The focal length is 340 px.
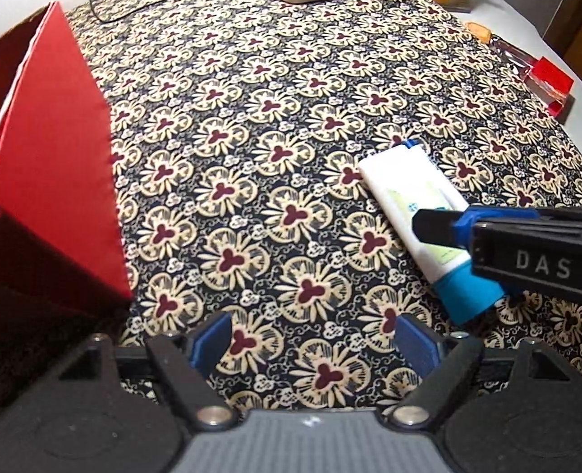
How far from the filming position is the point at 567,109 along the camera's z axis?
1.418ft

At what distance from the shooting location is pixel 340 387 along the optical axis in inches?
6.76

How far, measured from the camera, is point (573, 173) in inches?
8.81

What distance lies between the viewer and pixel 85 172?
0.18 metres

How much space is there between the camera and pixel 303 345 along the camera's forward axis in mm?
183

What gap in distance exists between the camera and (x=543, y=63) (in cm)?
42.3

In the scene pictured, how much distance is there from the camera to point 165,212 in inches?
8.71

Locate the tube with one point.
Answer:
(412,198)

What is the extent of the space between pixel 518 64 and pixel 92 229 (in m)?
0.66

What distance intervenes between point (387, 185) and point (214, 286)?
124mm

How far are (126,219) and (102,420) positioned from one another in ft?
0.63

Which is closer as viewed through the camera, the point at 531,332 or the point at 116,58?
the point at 531,332

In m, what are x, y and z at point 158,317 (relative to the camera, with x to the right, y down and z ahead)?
(-0.082, 0.049, 0.190)

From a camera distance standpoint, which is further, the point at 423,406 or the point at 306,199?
the point at 306,199

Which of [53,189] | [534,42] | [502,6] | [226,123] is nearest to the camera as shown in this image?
[53,189]

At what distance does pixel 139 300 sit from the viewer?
0.20 metres

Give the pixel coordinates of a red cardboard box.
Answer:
(47,189)

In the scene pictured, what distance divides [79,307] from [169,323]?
5.6 cm

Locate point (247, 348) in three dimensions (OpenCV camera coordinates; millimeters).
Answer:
(-25, 64, 183)
